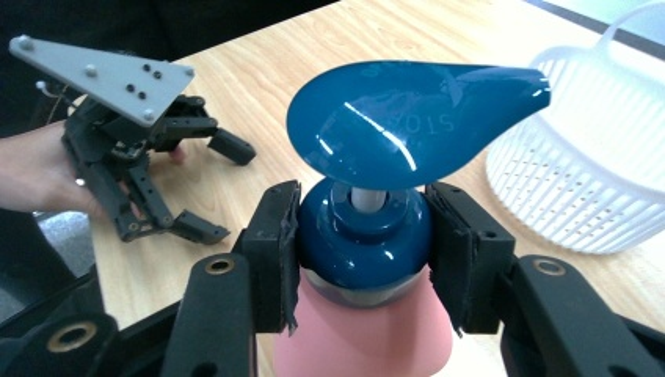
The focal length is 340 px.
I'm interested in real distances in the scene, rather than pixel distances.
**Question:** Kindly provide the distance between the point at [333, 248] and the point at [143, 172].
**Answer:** 213 millimetres

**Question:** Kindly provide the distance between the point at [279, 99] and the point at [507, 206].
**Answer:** 256 millimetres

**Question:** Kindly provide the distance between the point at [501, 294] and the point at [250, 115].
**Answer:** 343 millimetres

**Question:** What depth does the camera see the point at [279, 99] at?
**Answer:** 386 millimetres

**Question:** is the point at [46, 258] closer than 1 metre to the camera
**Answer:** yes

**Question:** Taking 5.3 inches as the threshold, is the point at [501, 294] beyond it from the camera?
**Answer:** no

